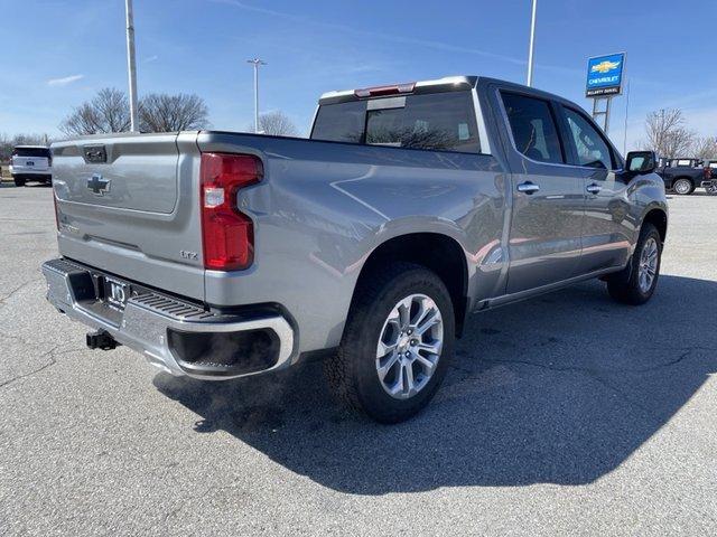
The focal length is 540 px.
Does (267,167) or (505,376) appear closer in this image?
(267,167)

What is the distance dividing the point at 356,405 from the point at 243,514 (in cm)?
80

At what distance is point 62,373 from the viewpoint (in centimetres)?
360

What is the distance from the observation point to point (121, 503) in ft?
7.49

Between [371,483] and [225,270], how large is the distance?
117cm

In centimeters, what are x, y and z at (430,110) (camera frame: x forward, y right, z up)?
(371, 49, 108)

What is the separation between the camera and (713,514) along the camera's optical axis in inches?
89.1

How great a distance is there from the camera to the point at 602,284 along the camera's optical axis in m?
6.71

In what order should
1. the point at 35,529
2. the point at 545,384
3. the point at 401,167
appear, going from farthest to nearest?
the point at 545,384
the point at 401,167
the point at 35,529

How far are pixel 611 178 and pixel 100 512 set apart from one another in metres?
4.45

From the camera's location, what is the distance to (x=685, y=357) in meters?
4.12

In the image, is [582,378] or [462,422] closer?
[462,422]

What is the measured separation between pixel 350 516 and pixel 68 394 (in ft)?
6.66

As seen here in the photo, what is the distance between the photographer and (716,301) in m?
5.86

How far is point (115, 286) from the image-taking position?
2.86 m

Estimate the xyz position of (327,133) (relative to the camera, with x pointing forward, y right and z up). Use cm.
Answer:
(450, -26, 112)

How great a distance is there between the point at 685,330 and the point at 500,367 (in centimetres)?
212

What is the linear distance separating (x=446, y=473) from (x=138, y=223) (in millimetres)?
1869

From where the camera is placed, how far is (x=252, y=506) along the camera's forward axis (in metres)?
2.30

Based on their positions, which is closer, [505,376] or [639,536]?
[639,536]

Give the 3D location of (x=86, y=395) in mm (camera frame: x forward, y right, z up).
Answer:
(3275, -1638, -767)

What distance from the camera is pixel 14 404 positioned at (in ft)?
10.4

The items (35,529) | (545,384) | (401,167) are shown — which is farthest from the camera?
(545,384)
